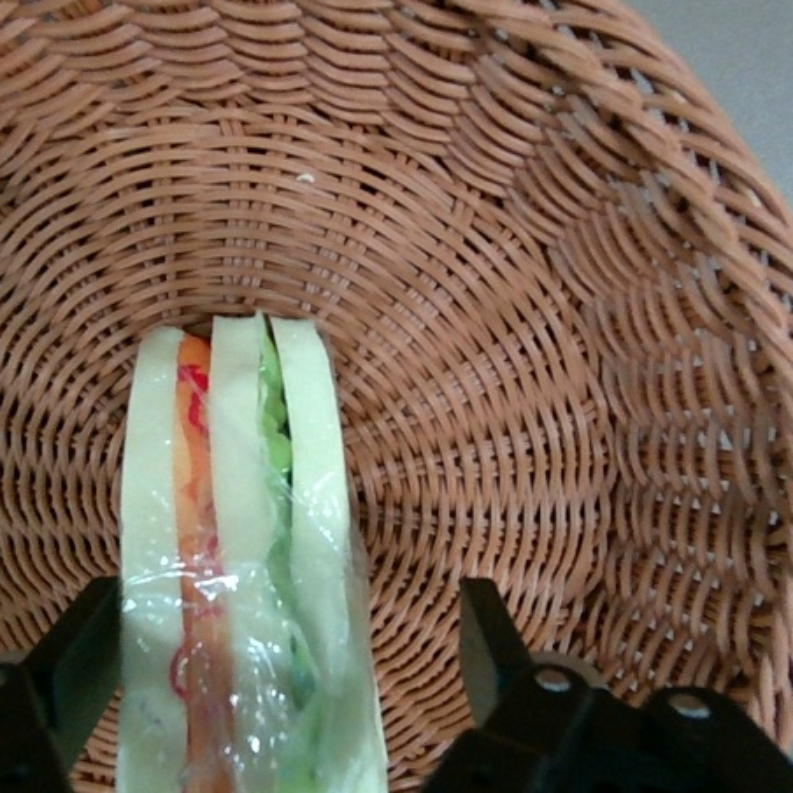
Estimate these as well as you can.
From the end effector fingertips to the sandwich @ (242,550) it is 3.0 cm.
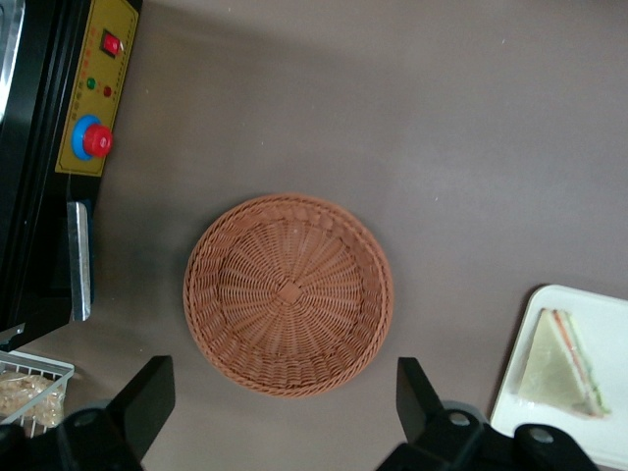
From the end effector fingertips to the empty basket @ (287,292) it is 41.1 cm.
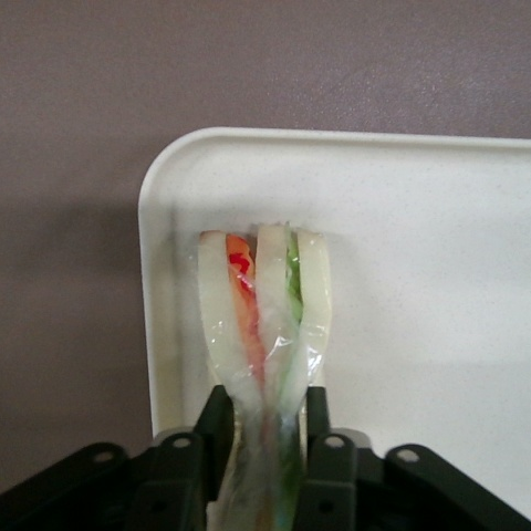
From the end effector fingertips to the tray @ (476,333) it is 10.2 cm.
